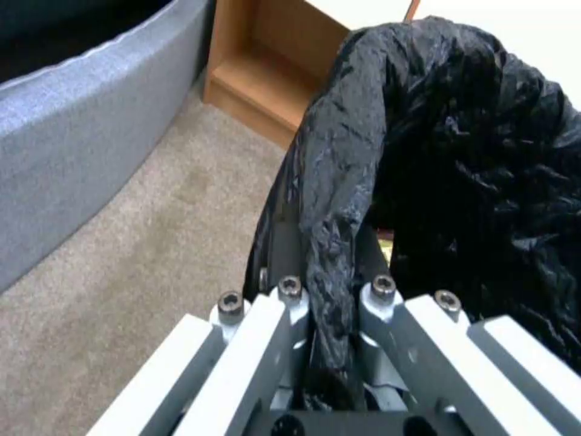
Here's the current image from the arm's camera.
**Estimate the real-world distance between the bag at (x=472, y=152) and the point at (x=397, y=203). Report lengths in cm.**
5.4 cm

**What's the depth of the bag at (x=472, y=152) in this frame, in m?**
0.195 m

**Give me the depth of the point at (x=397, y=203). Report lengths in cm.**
22.4 cm

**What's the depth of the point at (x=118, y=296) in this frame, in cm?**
43.1 cm

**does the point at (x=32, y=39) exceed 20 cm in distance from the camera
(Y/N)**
Y

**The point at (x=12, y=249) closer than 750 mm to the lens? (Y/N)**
Y

